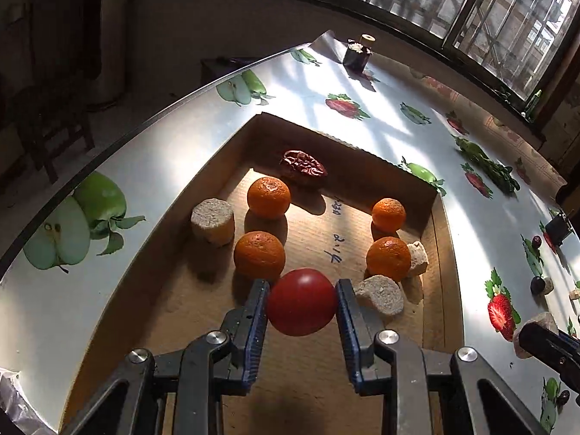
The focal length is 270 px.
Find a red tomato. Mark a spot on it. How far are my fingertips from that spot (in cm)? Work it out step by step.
Where the fingertips would meet: pixel (301, 286), depth ≈ 13.1 cm
Red tomato: pixel (302, 301), depth ≈ 10.6 cm
Ahead = object depth − fingertip depth = 10.6 − 13.1 = -2.5 cm
Right of the fingertips ≈ 0.0 cm
Down from the fingertips ≈ 0.0 cm
Straight-line distance = √(ahead² + right² + down²) = √((-2.5)² + 0.0² + 0.0²) = 2.5 cm
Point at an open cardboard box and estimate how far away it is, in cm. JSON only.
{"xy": [200, 194], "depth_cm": 18.2}
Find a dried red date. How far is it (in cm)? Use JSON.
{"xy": [304, 163], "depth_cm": 22.8}
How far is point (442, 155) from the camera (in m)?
0.408
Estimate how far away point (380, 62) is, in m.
0.595
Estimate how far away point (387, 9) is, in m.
1.007
